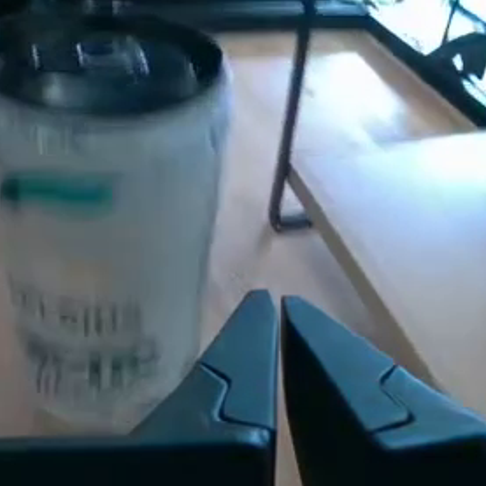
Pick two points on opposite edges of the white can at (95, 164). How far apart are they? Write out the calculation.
Physical size ≈ 12.9 cm
Edges: (74, 421), (108, 19)
Size in the image = √((108 - 74)² + (421 - 19)²) = 403 px
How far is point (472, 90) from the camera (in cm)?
46.0
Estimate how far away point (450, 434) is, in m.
0.057
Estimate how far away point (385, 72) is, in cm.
50.5
